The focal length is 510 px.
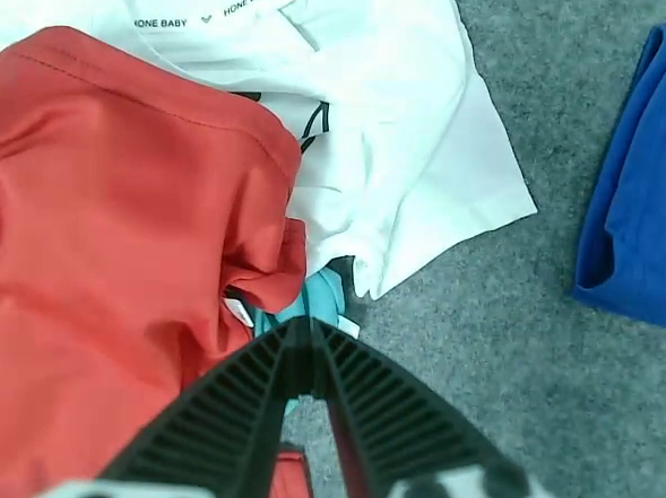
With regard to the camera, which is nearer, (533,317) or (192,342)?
(192,342)

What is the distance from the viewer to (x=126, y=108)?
0.203m

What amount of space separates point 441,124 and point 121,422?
20.7 centimetres

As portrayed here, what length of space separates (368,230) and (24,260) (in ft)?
0.465

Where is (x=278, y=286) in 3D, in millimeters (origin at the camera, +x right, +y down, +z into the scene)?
(-23, 16, 213)

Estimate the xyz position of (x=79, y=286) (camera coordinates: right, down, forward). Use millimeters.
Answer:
(-96, 14, 195)

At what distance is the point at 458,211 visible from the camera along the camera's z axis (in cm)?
25.5

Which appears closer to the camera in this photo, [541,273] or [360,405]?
[360,405]

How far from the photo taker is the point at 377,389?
0.099 meters

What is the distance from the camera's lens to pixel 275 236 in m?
0.206

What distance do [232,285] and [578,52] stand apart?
0.206 metres

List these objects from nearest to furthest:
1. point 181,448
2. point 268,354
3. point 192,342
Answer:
point 181,448 < point 268,354 < point 192,342

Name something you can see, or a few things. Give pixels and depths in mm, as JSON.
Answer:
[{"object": "teal shirt", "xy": [314, 299], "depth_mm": 247}, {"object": "red shirt", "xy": [106, 255], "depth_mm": 189}]

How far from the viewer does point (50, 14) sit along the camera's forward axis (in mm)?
254

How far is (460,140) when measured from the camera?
0.834 feet

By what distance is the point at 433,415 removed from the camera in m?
0.091

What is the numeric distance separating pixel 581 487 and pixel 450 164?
18.1 centimetres

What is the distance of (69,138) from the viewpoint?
0.626ft
